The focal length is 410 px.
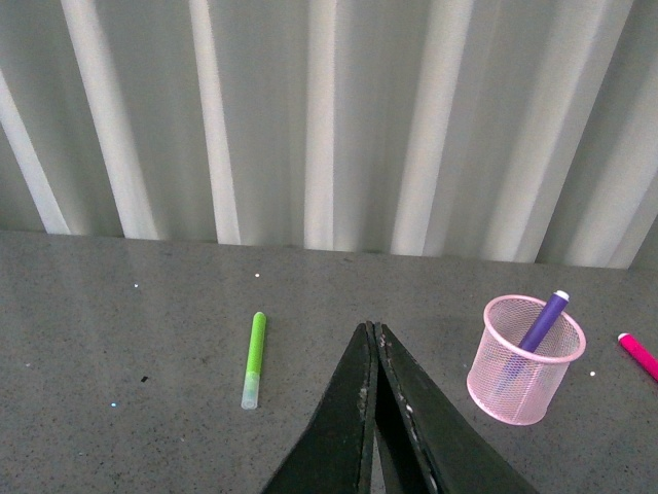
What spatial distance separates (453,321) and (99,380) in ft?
1.39

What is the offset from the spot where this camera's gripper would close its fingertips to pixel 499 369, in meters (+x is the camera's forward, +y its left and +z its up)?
(0.281, -0.151, -0.088)

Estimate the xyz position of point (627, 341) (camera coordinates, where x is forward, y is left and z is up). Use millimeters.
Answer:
(503, -370, -109)

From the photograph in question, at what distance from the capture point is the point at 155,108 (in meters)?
0.59

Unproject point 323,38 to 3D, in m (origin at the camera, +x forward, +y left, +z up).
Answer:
(0.503, 0.007, 0.264)

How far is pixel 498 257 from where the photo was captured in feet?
2.26

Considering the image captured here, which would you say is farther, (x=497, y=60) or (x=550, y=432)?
(x=497, y=60)

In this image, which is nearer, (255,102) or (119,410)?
(119,410)

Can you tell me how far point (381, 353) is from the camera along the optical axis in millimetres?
84

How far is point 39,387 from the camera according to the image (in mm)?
415

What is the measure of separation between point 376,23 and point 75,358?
533 millimetres

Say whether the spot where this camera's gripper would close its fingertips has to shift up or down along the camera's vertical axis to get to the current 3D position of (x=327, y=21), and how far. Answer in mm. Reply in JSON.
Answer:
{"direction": "up", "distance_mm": 300}

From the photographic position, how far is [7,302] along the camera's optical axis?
53.1cm

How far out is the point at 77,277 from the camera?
583 millimetres

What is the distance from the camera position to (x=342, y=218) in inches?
25.33

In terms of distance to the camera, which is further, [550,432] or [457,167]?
[457,167]

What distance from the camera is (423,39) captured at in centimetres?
52.0

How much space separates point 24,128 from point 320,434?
0.69m

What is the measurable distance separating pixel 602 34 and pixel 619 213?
264mm

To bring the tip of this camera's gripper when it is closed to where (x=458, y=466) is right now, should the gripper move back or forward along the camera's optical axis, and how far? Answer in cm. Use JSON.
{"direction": "back", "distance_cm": 4.3}

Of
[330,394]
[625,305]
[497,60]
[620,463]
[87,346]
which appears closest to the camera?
[330,394]

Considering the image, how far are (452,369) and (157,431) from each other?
1.029 feet

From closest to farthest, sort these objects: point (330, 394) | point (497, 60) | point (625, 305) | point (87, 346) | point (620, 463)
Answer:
1. point (330, 394)
2. point (620, 463)
3. point (87, 346)
4. point (497, 60)
5. point (625, 305)

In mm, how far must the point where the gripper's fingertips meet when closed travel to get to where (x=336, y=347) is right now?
393

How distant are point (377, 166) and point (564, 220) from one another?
32.6 centimetres

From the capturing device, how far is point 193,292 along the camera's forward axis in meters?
0.56

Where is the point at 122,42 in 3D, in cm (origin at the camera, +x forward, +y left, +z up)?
(52.2, 26.5, 27.0)
